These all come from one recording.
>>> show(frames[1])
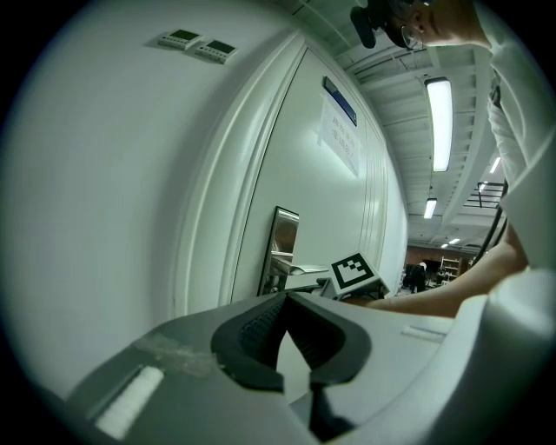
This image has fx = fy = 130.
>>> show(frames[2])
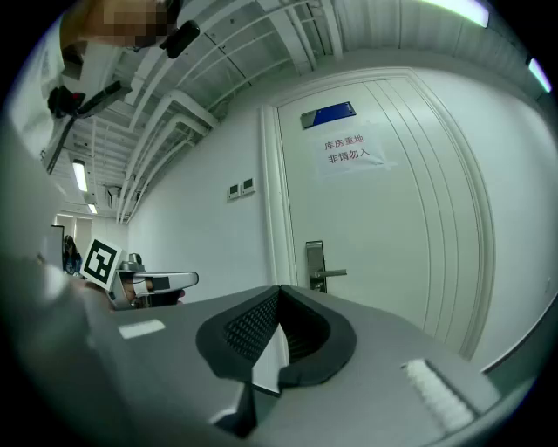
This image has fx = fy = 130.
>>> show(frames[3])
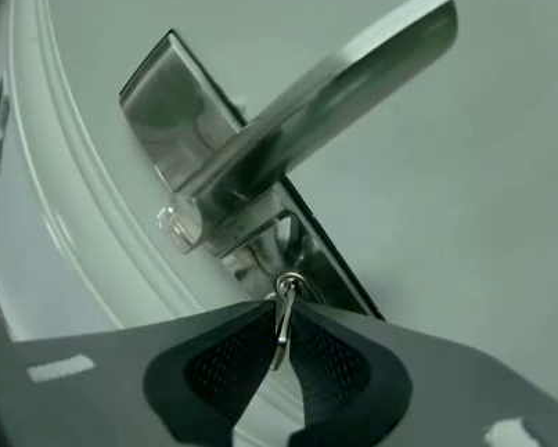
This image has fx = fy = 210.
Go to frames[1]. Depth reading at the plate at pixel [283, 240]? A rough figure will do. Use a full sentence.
Judging by eye, the plate at pixel [283, 240] is 297 millimeters from the camera.

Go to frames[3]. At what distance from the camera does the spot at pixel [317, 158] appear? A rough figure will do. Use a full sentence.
From the lens, the spot at pixel [317, 158] is about 109 millimeters away.

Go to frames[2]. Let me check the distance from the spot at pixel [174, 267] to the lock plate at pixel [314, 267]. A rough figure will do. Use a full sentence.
The distance separating the spot at pixel [174, 267] and the lock plate at pixel [314, 267] is roughly 1343 millimeters.

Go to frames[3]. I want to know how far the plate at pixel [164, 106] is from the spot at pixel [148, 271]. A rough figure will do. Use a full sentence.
The actual distance between the plate at pixel [164, 106] and the spot at pixel [148, 271] is close to 129 millimeters.

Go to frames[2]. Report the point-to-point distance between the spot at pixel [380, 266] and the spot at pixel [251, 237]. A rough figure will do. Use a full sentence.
The Euclidean distance from the spot at pixel [380, 266] to the spot at pixel [251, 237] measures 591 millimeters.

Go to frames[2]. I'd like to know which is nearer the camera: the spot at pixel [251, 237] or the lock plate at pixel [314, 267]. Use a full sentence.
Looking at the spot at pixel [251, 237] and the lock plate at pixel [314, 267], what sits nearer the lens is the lock plate at pixel [314, 267].

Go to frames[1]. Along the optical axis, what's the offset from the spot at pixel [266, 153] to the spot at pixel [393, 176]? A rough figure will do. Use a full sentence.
The extra depth of the spot at pixel [393, 176] over the spot at pixel [266, 153] is 803 millimeters.

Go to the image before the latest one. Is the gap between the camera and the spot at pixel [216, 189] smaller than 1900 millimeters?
yes

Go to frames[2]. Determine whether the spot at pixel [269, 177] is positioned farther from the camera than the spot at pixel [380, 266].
yes

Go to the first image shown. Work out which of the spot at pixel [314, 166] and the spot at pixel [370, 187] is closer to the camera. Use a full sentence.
Of the spot at pixel [314, 166] and the spot at pixel [370, 187], the shallower in depth is the spot at pixel [314, 166].

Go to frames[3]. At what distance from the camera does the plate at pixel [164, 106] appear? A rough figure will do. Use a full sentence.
From where the picture was taken, the plate at pixel [164, 106] is about 109 millimeters away.

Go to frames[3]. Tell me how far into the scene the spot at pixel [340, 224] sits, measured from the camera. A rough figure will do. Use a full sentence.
The camera sees the spot at pixel [340, 224] at a depth of 118 millimeters.

